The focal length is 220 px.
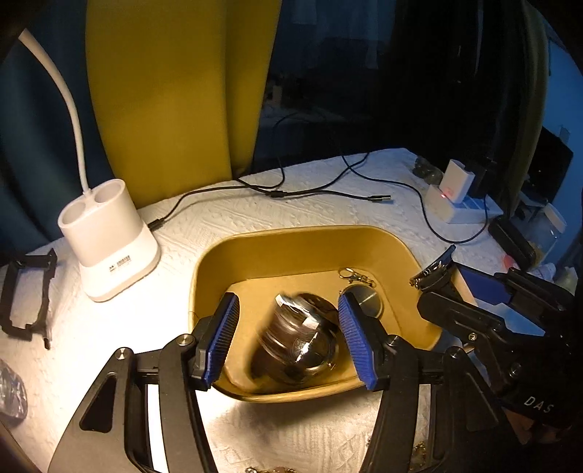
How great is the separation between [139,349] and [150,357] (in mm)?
109

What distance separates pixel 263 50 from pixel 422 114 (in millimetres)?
613

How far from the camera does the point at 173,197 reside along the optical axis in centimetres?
28.3

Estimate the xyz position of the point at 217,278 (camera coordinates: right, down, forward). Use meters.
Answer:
(-0.056, 0.032, 0.167)

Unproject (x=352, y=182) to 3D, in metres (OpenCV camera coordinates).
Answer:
(0.100, -0.089, 0.340)

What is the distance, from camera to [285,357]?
98mm

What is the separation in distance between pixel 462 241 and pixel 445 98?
24.07 inches

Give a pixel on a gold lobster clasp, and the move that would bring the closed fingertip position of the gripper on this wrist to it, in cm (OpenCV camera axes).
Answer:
(355, 275), offset (6.3, 0.0, 7.1)

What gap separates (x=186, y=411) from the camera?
0.042 meters

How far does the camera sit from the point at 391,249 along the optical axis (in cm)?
17.8

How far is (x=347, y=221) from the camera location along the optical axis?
27.1 centimetres

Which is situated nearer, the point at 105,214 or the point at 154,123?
the point at 105,214

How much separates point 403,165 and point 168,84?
43.4 centimetres

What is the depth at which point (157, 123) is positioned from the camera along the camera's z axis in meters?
0.199

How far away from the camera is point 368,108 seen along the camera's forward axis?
538mm

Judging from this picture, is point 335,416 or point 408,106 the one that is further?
point 408,106

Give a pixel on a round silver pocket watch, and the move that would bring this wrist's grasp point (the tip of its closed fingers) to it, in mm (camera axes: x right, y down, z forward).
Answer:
(366,301), offset (65, 18, 45)

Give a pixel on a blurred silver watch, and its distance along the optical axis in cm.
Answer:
(297, 342), 9.9 cm

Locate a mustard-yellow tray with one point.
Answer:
(292,235)

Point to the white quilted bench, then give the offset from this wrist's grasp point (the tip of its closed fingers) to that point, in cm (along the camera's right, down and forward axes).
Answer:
(254, 215), offset (-4.2, -6.2, 13.9)

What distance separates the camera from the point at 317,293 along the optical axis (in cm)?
19.0

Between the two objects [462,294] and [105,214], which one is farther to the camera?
[105,214]
